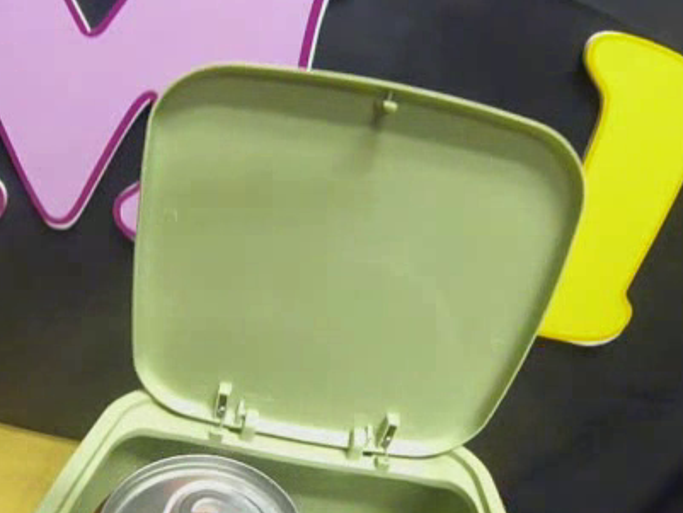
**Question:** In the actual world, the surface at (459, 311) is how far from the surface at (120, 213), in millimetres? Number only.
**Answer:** 259

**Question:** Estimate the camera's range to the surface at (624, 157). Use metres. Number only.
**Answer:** 0.379

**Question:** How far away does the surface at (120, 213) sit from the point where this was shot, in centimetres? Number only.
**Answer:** 37.7

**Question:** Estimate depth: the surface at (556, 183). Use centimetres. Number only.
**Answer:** 22.4

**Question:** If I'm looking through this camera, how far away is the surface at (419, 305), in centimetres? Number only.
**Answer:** 25.0

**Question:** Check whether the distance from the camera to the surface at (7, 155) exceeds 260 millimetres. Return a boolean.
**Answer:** True

